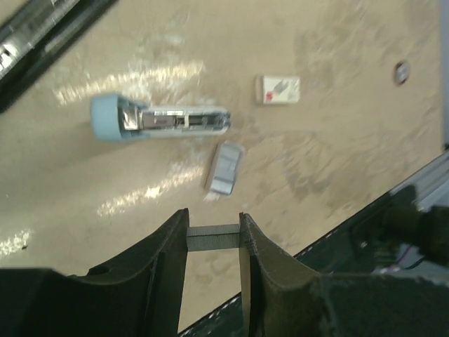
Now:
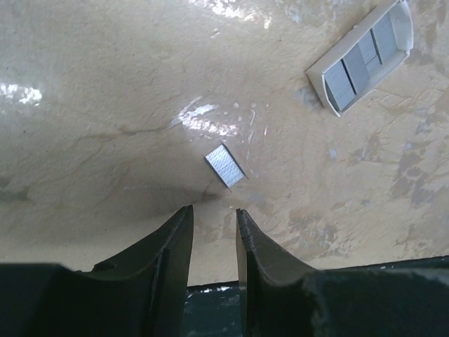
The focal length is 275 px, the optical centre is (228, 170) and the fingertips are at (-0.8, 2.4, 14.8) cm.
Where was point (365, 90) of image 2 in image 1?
[237, 175]
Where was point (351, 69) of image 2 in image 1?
[223, 176]
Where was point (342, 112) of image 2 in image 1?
[231, 192]
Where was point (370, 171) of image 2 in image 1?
[273, 198]
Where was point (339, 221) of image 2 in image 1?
[277, 230]
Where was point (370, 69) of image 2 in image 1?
[232, 167]
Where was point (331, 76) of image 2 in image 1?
[215, 186]
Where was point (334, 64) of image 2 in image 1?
[213, 181]
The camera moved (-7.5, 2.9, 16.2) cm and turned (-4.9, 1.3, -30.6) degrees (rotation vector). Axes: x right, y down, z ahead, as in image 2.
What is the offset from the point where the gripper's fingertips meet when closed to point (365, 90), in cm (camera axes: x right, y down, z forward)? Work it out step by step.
Match in image 1: (237, 175)
Lens distortion: small
With the camera's turn undone = (237, 175) rotated by (4.9, -1.3, 30.6) degrees = (233, 155)
Parallax in x = 233 - 365 = -132 px
Pixels from centre = 233 - 228 = 5 px
Depth = (focal length · move right - pixels from centre · move ahead) / parallax = (275 · (-7.5) - 5 · 16.2) / (-132) = (-2062.5 - 81) / (-132) = -2143.5 / (-132) = 16.2 cm
Right of the camera ≈ 8.2 cm
Down from the camera ≈ -4.8 cm
Offset = (right, down, depth) - fingertips = (8.2, -4.8, 16.2) - (-0.8, 2.4, 14.8) = (9.0, -7.2, 1.4) cm
Is that point where the fingertips would close? no
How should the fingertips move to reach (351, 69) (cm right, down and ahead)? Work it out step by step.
Match in image 1: (223, 176)
Lens distortion: small
With the camera's turn undone = (223, 176) rotated by (4.9, -1.3, 30.6) degrees = (221, 149)
Parallax in x = 221 - 351 = -130 px
Pixels from centre = 221 - 228 = -7 px
Depth = (focal length · move right - pixels from centre · move ahead) / parallax = (275 · (-7.5) - (-7) · 16.2) / (-130) = (-2062.5 - (-113.4)) / (-130) = -1949.1 / (-130) = 15.0 cm
Right of the camera = (x - centre x) · depth / focal length = (351 - 228) · 15.0 / 275 = 6.7 cm
Down from the camera = (y - centre y) · depth / focal length = (69 - 170) · 15.0 / 275 = -5.5 cm
Offset = (right, down, depth) - fingertips = (6.7, -5.5, 15.0) - (-0.8, 2.4, 14.8) = (7.5, -7.9, 0.2) cm
Is that point where the fingertips would close? no
